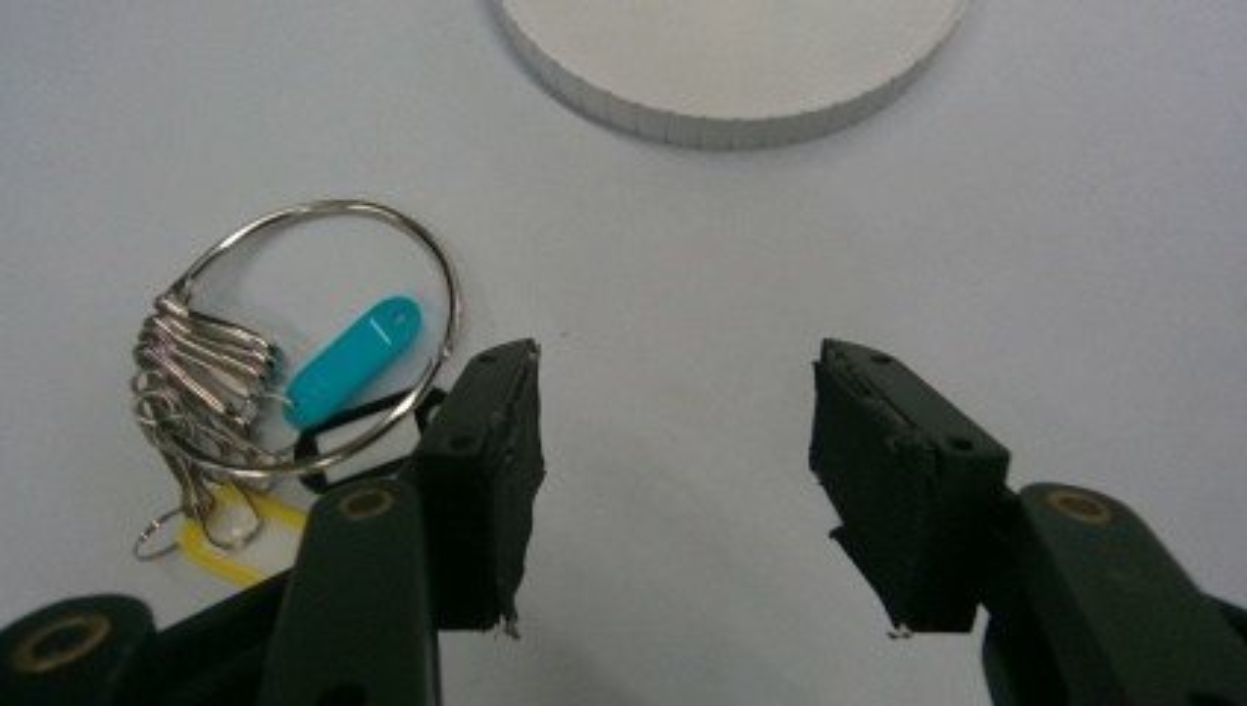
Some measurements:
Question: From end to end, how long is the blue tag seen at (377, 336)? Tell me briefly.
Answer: Estimated 0.047 meters.

